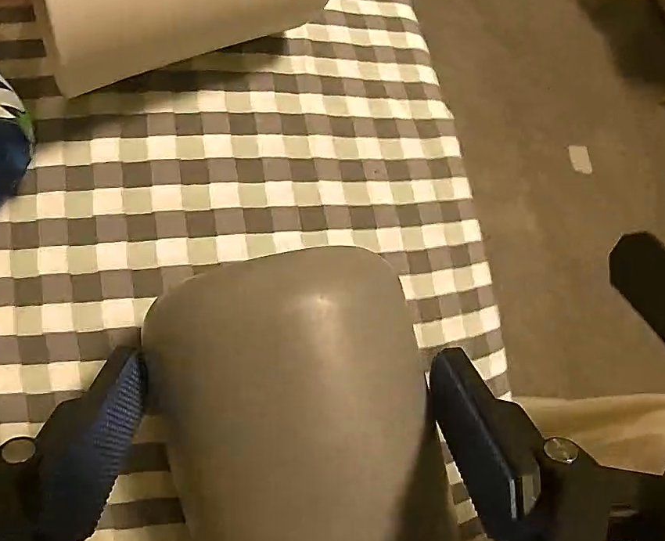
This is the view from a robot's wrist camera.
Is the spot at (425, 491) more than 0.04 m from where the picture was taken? Yes
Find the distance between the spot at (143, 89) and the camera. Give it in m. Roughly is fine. Approximately 0.16 m.
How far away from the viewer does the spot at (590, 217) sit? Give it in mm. Estimated at 992 mm.
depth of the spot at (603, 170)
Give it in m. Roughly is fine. Close to 1.06 m.
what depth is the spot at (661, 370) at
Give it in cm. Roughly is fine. Looks like 101 cm.
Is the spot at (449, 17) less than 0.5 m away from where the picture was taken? No
